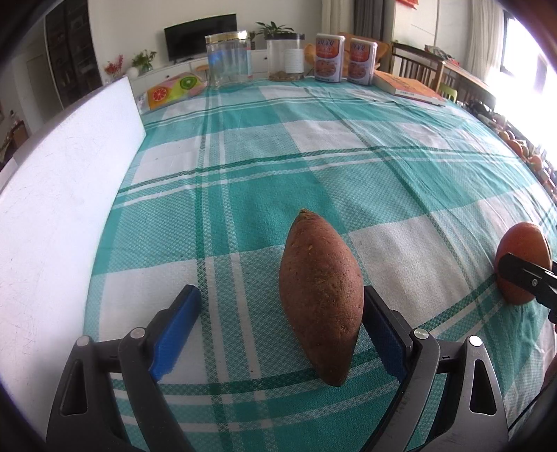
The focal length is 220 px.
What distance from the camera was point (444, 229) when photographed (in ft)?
0.463

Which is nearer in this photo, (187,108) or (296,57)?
(187,108)

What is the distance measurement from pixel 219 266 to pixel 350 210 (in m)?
0.100

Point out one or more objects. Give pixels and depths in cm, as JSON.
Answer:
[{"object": "sweet potato", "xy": [321, 299], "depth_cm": 8.3}, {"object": "table", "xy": [313, 146], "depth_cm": 21.1}]

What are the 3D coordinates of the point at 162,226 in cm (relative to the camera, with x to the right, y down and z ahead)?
(-8.8, 0.0, 14.8)

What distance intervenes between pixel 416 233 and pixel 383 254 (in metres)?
0.039

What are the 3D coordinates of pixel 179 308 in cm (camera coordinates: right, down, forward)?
(-4.6, 3.8, 8.8)

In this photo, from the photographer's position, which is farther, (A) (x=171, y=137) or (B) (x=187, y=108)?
(B) (x=187, y=108)

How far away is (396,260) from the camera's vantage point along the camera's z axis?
126mm

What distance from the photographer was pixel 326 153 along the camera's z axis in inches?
7.98

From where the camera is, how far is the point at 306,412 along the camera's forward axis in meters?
0.075

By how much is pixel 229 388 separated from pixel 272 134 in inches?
9.26

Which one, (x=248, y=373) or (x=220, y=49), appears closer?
(x=248, y=373)

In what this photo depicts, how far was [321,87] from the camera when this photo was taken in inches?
14.40

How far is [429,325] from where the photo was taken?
3.78 inches

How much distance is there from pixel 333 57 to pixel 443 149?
300 millimetres

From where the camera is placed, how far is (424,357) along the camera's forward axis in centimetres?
5.3

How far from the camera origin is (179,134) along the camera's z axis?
9.56 inches
